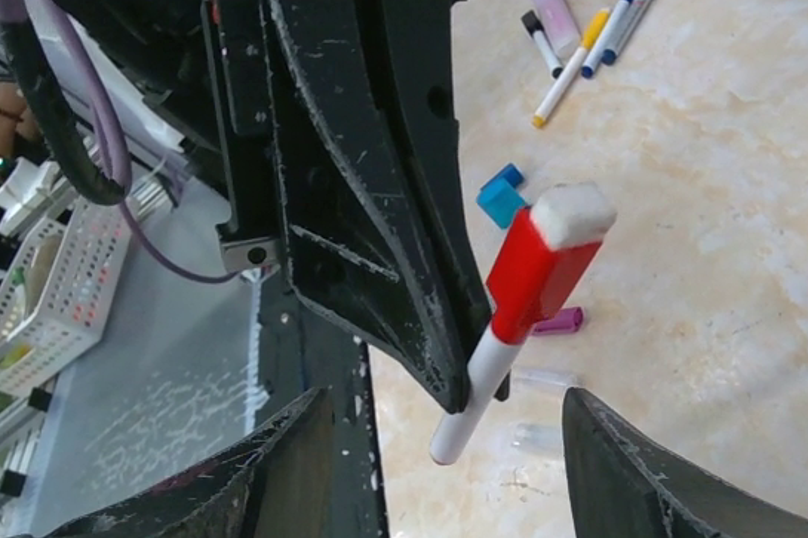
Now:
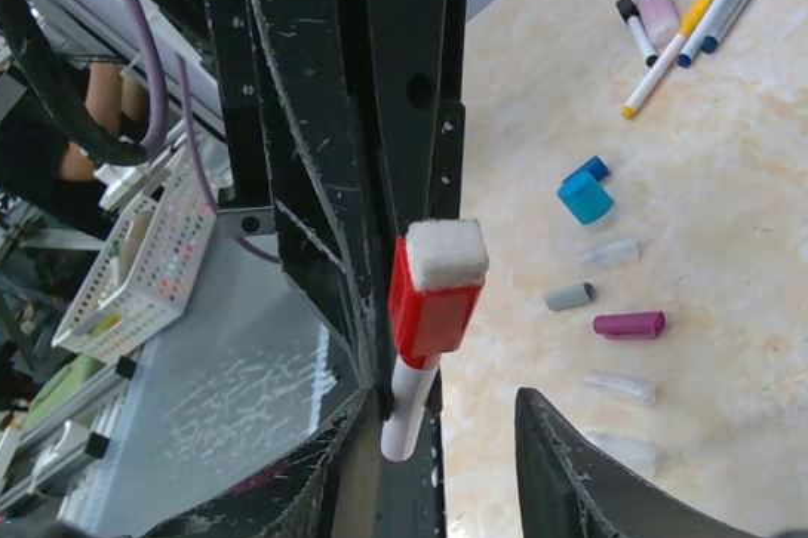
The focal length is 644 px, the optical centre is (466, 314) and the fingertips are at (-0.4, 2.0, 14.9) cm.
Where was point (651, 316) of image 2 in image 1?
[570, 311]
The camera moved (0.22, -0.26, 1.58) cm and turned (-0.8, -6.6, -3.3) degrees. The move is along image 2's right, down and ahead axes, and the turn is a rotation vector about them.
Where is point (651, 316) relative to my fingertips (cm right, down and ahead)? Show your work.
Match in image 1: (570, 311)
Lens distortion: small
Without the rotation = (570, 311) rotated by (0.8, 6.6, 3.3) degrees = (648, 310)
Shift in y = 310 − 316 = -6 px, too small to triangulate
Estimated depth ≈ 35.2 cm
Right of the camera = (x − centre x) × depth / focal length = (651 − 466) × 35.2 / 644 = 10.1 cm
Down from the camera = (y − centre y) × depth / focal length = (316 − 314) × 35.2 / 644 = 0.1 cm
From the fingertips = (right, down, depth) − fingertips = (10.1, 0.1, 35.2) − (-0.4, 2.0, 14.9) = (10.5, -1.9, 20.3) cm
Is that point where the fingertips would close? no
